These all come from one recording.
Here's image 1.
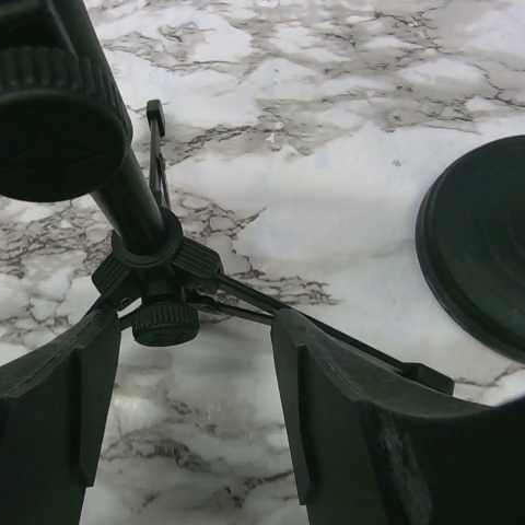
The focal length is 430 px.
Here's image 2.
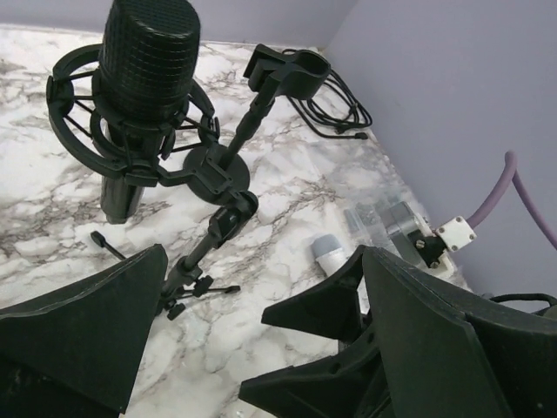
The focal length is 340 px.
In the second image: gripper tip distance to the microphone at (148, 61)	4.0 in.
